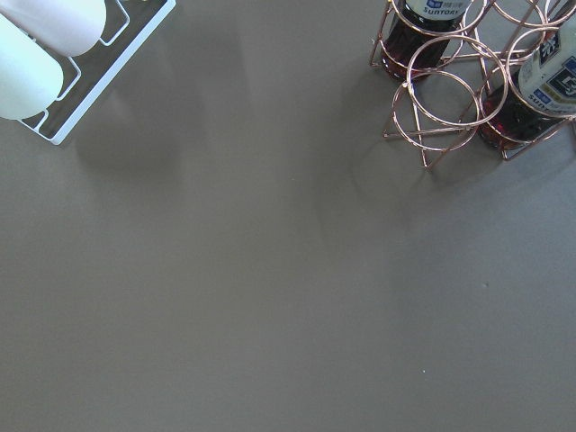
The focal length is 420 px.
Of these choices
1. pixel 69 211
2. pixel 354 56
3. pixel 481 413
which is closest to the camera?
pixel 481 413

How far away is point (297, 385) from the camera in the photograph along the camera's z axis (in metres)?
0.418

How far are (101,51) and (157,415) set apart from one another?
0.416 metres

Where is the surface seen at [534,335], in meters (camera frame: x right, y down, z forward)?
(0.248, 0.118, 0.422)

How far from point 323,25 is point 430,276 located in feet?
1.046

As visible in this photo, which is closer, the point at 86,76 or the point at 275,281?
the point at 275,281

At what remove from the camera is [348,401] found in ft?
1.356

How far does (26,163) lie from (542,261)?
576mm

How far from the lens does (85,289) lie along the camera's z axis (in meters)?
0.444

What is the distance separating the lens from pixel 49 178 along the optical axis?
472 millimetres

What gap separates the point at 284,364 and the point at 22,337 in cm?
27.5

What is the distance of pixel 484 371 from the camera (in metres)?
0.416

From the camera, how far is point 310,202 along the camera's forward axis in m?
0.458

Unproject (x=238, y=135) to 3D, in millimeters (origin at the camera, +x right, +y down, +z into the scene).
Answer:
(-57, -95, 477)

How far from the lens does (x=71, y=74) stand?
496 millimetres

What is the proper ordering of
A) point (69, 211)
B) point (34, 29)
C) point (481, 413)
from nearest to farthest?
1. point (34, 29)
2. point (481, 413)
3. point (69, 211)

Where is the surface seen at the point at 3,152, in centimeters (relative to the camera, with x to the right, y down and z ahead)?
(-32.9, -7.6, 48.0)

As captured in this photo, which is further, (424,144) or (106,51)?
(106,51)

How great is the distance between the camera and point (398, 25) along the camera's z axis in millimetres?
407

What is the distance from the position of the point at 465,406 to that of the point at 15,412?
0.450 meters

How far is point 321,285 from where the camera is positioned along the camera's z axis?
438 mm

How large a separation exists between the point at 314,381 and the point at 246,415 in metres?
0.075

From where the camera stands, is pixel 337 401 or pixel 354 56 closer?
pixel 337 401
